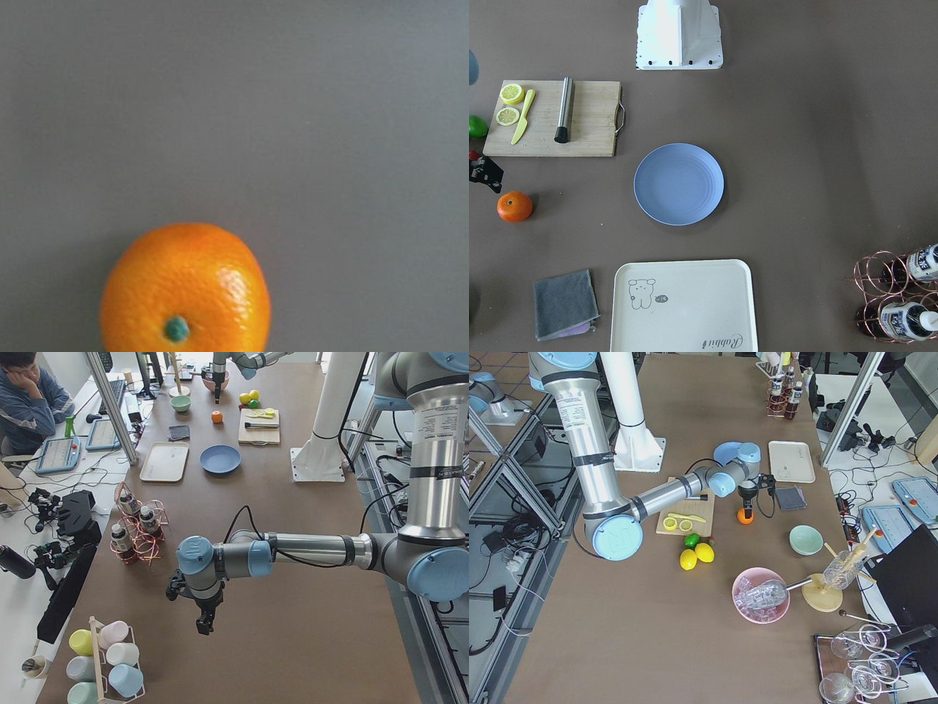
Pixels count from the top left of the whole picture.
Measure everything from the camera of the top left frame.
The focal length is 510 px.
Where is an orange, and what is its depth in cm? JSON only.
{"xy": [184, 302], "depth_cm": 19.7}
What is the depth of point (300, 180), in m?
0.255
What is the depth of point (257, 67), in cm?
26.2
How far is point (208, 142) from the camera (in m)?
0.258
